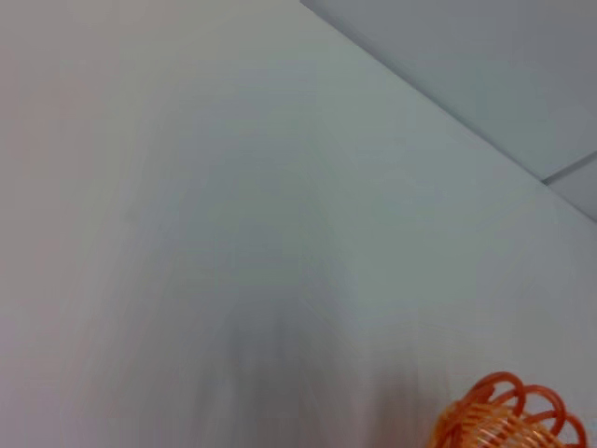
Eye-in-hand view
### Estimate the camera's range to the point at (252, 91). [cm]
28.5 cm

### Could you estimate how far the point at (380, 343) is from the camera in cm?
26.0 cm

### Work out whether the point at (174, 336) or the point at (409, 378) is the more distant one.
the point at (409, 378)

